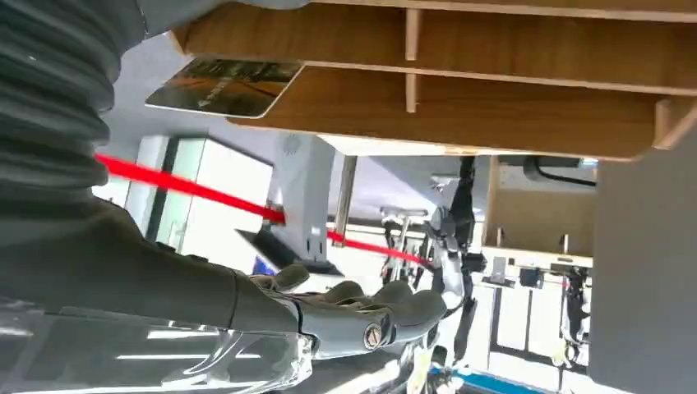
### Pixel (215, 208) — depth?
About 342.9 cm

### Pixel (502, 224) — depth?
About 252.9 cm

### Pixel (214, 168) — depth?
About 342.4 cm

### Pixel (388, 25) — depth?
About 15.3 cm

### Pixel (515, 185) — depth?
About 277.3 cm

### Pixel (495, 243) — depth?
About 239.9 cm

